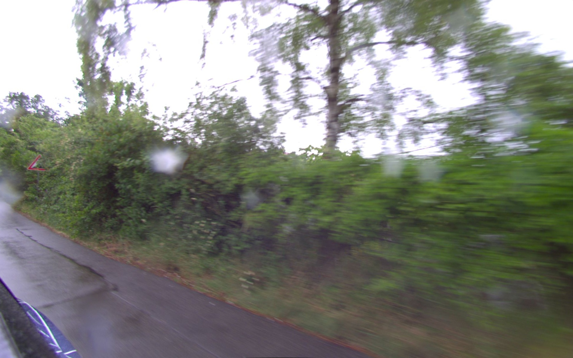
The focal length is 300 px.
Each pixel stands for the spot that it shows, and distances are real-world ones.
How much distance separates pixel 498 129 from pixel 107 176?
790 cm

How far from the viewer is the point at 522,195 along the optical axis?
2.20m

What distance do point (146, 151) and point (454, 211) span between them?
18.8ft

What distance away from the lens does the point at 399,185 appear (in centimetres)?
278

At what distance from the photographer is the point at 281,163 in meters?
3.88

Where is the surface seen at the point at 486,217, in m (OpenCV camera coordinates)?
(1.70, 0.32, 2.48)

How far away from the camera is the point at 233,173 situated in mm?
4700

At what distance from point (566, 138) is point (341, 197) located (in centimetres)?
195

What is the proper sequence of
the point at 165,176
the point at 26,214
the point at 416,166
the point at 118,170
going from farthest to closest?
the point at 26,214, the point at 118,170, the point at 165,176, the point at 416,166

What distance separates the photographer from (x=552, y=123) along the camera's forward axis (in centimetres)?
248

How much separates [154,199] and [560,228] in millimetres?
6160

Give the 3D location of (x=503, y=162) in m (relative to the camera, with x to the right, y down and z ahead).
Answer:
(1.85, -0.13, 2.48)

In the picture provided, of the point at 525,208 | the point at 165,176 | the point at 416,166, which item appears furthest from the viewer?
the point at 165,176

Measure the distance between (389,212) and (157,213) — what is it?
202 inches

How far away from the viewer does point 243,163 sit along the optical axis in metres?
4.76

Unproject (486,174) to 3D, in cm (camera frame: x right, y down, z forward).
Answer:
(162, -3, 236)

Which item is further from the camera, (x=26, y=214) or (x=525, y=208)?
(x=26, y=214)

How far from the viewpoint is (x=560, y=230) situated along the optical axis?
2.12 meters

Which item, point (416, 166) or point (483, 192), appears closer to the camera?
point (483, 192)

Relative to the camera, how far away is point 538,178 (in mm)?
2134

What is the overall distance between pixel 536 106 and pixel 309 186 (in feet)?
7.26

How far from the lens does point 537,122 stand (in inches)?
96.9

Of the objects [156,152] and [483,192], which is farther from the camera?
[156,152]
